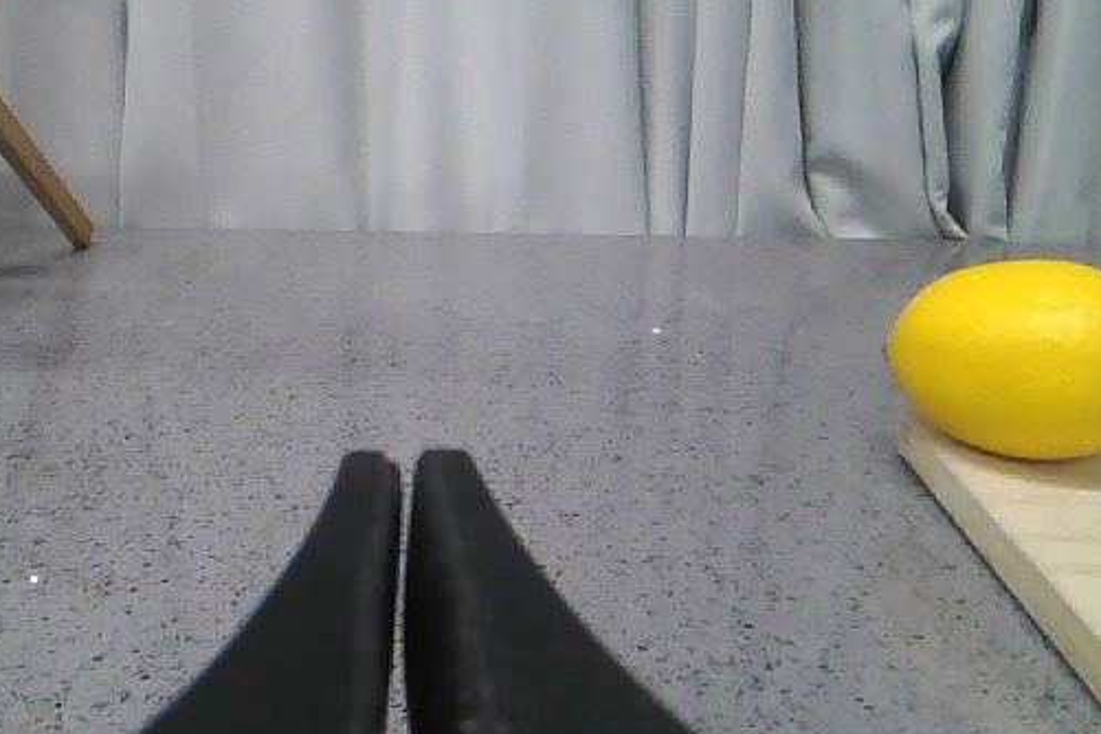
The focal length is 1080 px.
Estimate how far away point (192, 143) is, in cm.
76.4
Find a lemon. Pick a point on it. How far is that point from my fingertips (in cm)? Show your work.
Where the fingertips would meet: pixel (403, 527), depth ≈ 11.6 cm
Lemon: pixel (1001, 352), depth ≈ 34.7 cm
Ahead = object depth - fingertip depth = 34.7 - 11.6 = 23.1 cm
Right of the fingertips ≈ 18.9 cm
Down from the fingertips ≈ 0.9 cm
Straight-line distance = sqrt(ahead^2 + right^2 + down^2) = sqrt(23.1^2 + 18.9^2 + 0.9^2) = 29.9 cm
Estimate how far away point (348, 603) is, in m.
0.083
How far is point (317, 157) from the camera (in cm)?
76.2
